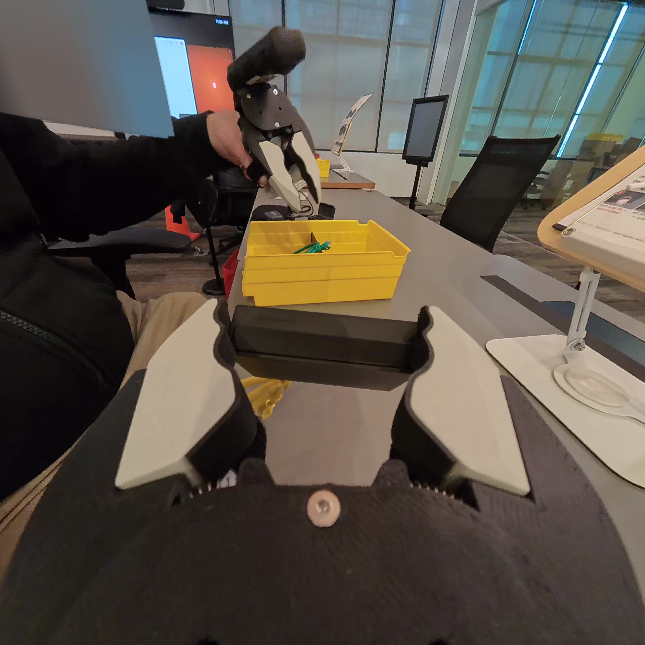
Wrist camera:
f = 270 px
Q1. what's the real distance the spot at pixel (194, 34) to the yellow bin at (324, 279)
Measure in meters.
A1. 3.625

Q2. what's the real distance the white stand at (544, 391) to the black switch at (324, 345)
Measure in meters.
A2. 0.377

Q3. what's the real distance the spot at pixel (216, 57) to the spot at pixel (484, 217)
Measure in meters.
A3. 3.178

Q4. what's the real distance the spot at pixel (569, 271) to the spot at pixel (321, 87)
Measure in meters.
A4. 4.167

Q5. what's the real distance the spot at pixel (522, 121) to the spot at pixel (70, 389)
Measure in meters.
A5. 6.528

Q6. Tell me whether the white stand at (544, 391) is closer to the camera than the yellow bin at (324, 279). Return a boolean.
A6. true

